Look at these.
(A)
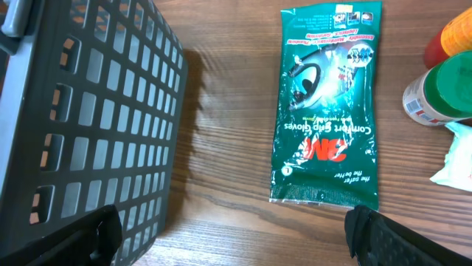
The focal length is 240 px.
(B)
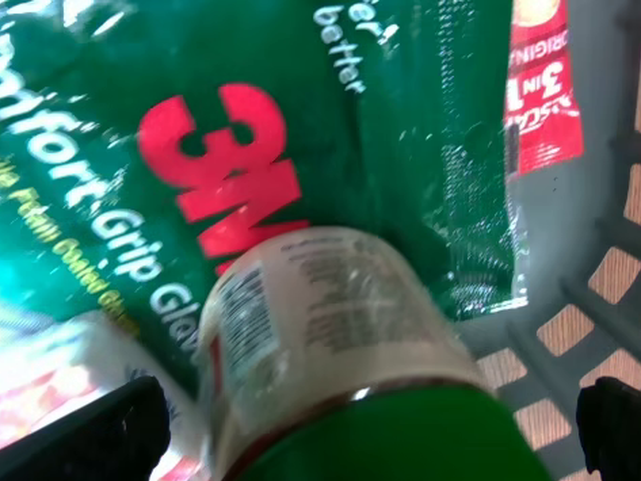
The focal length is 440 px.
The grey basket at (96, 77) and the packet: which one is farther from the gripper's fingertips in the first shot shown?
packet
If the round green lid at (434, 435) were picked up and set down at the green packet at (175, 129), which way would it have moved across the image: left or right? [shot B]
left
